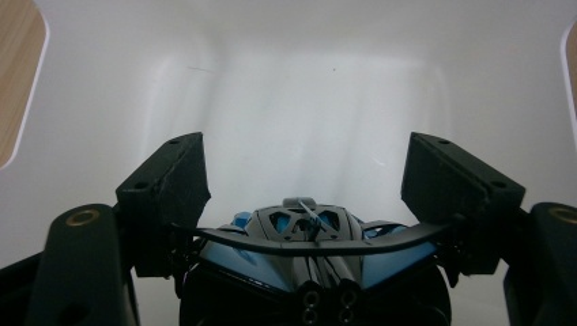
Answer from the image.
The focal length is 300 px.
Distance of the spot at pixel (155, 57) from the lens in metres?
The camera is 0.243 m from the spot at pixel (155, 57).
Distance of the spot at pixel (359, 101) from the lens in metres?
The camera is 0.233 m from the spot at pixel (359, 101).
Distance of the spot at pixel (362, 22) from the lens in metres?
The camera is 0.248 m from the spot at pixel (362, 22).
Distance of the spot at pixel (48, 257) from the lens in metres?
The camera is 0.057 m from the spot at pixel (48, 257).
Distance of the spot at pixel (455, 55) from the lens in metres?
The camera is 0.237 m from the spot at pixel (455, 55).
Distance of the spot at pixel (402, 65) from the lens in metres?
The camera is 0.237 m from the spot at pixel (402, 65).
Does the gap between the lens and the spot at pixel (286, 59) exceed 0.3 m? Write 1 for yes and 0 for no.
0
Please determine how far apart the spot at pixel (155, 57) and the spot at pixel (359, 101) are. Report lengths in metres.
It's about 0.171 m.
